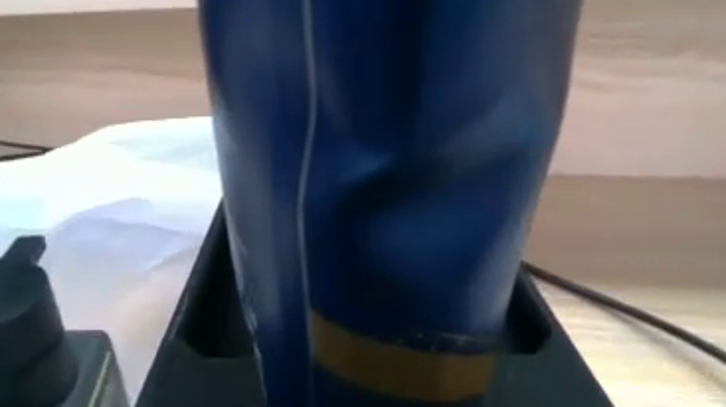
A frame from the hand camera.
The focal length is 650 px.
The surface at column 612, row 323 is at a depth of 36.0 cm.
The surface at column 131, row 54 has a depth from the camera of 47.6 cm.
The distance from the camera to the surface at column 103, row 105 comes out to 50.3 cm.
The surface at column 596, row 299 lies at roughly 37.5 cm from the camera.
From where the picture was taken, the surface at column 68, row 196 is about 24.1 cm away.
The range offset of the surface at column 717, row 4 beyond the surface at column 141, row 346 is 10.3 cm.
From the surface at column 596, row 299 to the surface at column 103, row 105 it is 38.6 cm.
